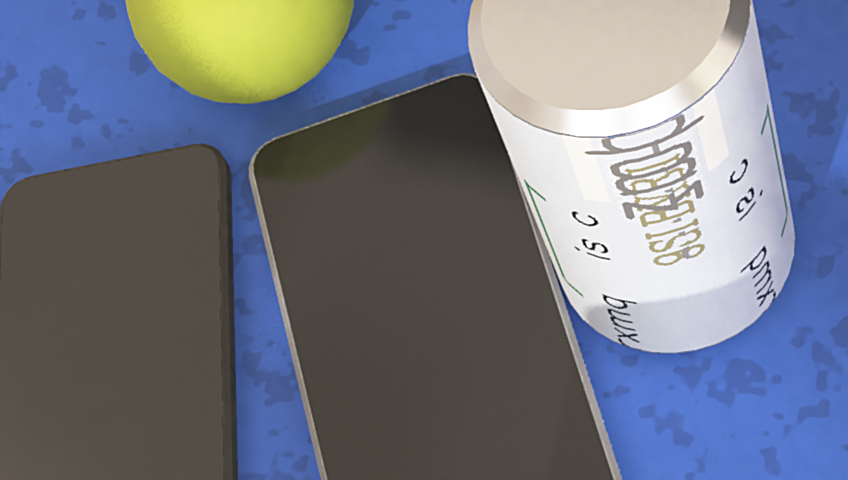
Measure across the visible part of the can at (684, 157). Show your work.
Real size ~ 6.4 cm
Edges: (522, 187), (777, 140)
Apparent size = sqrt((777 - 522)**2 + (187 - 140)**2) = 259 px
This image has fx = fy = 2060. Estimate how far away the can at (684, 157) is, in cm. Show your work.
Depth = focal length * real size / apparent size = 2060 * 6.4 / 259 = 50.9 cm
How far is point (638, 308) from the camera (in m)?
0.54
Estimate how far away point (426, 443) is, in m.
0.56
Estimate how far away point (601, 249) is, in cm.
51.1
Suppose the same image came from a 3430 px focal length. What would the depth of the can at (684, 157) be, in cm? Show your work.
Depth = focal length * real size / apparent size = 3430 * 6.4 / 259 = 84.8 cm
